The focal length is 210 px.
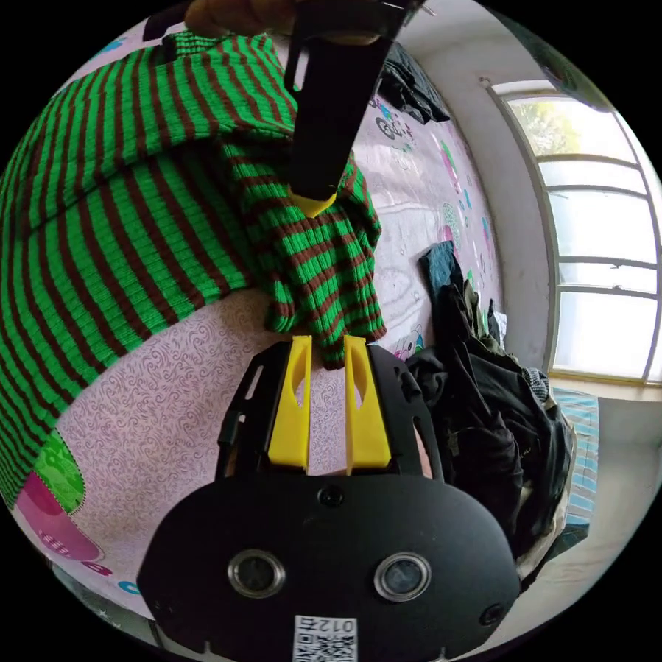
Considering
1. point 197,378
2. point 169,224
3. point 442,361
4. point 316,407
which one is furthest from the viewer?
point 442,361

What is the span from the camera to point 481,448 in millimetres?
201

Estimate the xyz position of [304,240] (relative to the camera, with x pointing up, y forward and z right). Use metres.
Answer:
(0.061, 0.131, -0.018)

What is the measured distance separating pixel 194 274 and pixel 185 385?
2.84 inches

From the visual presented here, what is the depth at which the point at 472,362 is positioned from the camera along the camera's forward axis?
0.35 m

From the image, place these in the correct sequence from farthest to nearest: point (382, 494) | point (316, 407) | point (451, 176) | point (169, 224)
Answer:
point (451, 176) → point (316, 407) → point (169, 224) → point (382, 494)

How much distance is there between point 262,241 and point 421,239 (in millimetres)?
287

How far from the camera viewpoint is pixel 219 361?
0.13 m

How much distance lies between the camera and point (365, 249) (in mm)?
186

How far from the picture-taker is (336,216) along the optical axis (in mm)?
147

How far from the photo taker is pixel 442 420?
0.958 ft

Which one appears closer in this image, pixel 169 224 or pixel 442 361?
pixel 169 224

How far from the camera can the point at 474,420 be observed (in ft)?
0.82

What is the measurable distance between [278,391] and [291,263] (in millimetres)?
81

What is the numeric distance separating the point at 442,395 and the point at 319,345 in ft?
0.83

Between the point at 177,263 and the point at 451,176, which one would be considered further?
the point at 451,176

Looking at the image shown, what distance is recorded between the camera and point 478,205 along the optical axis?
0.73 m

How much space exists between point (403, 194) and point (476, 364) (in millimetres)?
334

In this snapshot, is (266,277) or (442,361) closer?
(266,277)

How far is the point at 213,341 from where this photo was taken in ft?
0.41

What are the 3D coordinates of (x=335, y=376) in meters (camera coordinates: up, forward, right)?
(-0.042, 0.189, 0.004)

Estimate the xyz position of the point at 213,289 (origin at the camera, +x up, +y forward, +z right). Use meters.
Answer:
(0.025, 0.110, -0.070)

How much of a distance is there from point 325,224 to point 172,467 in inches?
8.19
